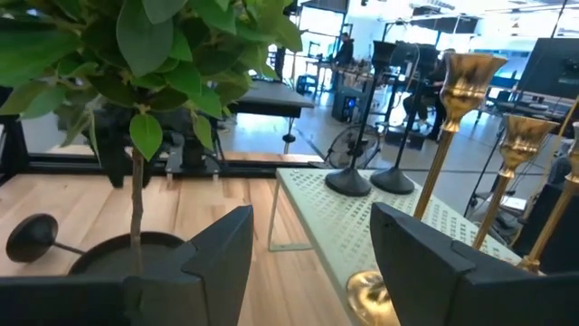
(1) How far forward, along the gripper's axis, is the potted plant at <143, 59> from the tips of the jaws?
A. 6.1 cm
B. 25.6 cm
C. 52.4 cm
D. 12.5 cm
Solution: A
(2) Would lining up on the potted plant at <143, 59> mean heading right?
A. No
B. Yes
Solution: A
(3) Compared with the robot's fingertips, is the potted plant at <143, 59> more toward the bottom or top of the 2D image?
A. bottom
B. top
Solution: B
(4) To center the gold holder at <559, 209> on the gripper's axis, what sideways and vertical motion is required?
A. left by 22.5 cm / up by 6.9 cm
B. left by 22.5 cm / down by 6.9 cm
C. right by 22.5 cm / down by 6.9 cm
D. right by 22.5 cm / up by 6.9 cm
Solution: C
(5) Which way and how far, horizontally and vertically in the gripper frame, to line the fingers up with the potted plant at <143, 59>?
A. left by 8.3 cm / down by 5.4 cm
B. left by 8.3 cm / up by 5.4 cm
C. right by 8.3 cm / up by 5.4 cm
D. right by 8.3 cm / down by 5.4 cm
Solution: B
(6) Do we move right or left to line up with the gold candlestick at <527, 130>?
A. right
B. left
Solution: A
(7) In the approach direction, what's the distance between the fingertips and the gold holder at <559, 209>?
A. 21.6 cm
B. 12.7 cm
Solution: B
